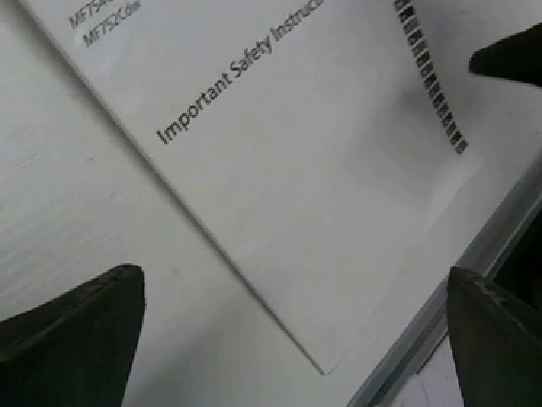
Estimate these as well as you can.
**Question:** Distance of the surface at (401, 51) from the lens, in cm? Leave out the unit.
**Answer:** 33.6

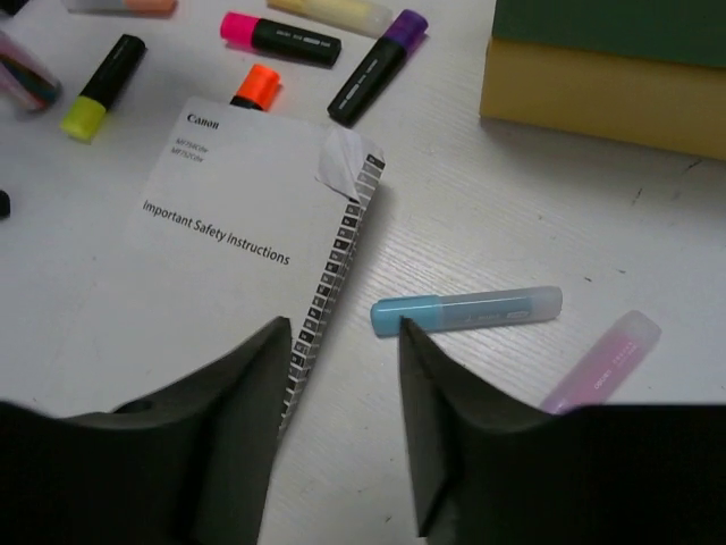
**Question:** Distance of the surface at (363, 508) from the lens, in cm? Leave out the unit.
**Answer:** 26.8

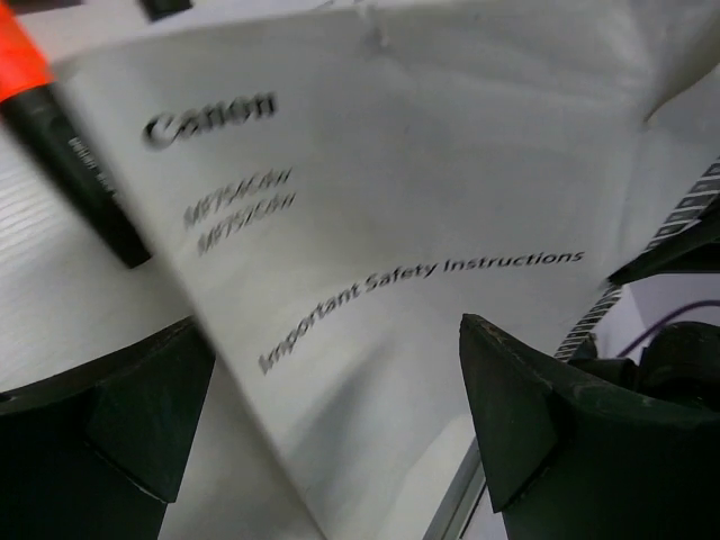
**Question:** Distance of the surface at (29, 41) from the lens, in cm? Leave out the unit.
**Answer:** 16.4

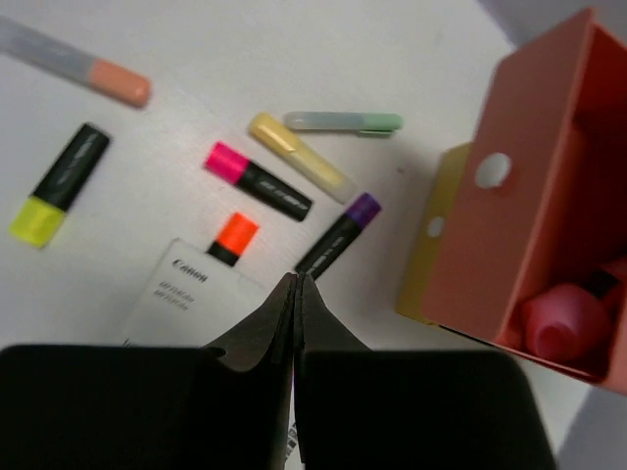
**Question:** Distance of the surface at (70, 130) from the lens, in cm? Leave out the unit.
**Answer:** 31.2

